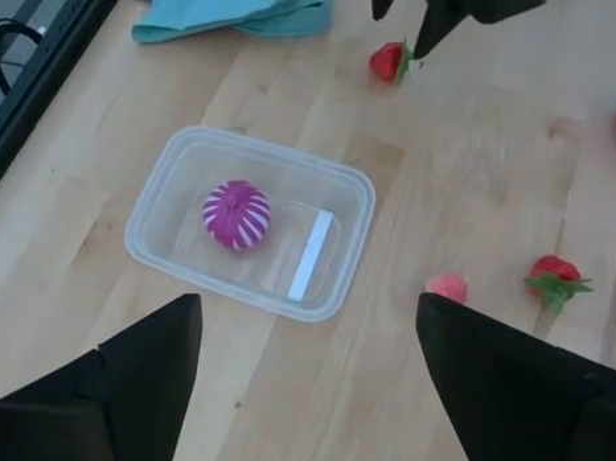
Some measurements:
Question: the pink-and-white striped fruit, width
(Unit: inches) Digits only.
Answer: 2.2

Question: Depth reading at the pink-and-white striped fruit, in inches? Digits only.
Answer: 13.0

